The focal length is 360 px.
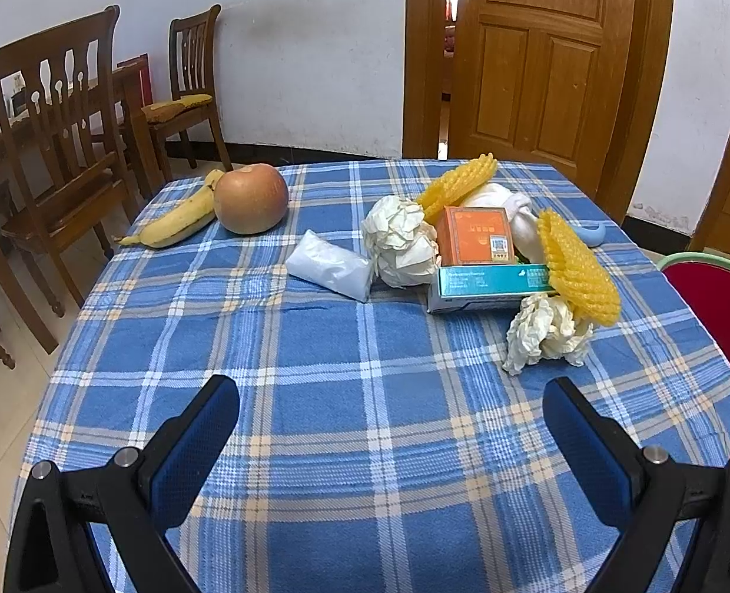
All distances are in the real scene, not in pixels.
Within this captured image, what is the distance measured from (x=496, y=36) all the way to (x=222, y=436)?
1.73 metres

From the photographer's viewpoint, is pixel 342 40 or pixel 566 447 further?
pixel 342 40

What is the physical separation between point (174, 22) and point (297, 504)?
2176 millimetres

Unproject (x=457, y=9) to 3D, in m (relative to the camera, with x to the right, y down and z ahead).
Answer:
(0.394, -1.294, 1.214)

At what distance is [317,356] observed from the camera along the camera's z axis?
9.07 inches

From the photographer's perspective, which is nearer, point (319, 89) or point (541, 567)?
point (541, 567)

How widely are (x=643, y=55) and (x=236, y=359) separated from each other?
4.763ft

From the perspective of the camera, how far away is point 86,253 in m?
1.29

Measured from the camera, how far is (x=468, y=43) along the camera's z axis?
130.2 cm

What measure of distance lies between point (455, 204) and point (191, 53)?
6.111 ft

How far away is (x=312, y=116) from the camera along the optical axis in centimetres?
152.1

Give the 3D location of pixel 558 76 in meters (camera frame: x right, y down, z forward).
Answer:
(0.806, -0.924, 1.155)

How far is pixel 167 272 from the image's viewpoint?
29.8 centimetres

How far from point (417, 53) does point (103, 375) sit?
1397 millimetres

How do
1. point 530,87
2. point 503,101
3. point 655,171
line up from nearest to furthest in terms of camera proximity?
point 655,171
point 530,87
point 503,101

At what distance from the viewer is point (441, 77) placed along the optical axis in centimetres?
133.7

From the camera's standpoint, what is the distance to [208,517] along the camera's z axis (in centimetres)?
15.3

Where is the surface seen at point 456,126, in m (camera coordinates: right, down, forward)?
(0.444, -0.837, 1.609)

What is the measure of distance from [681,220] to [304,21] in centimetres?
181.8

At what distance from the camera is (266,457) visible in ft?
0.59

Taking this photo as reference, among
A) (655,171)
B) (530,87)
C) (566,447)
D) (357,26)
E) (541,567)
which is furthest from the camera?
(530,87)

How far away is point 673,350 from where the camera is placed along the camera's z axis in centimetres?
20.8

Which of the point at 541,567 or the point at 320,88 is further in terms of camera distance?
the point at 320,88
